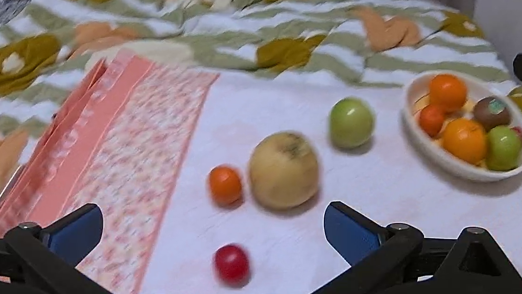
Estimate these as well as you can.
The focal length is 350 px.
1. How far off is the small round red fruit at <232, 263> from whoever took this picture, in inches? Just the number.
10.6
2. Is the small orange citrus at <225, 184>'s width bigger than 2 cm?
Yep.
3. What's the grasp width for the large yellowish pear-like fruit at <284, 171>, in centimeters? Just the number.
6.6
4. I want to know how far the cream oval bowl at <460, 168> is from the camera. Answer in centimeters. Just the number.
30.4
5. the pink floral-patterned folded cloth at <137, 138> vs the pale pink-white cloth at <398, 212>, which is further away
pink floral-patterned folded cloth
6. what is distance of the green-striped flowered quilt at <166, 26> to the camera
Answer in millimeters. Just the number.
1033
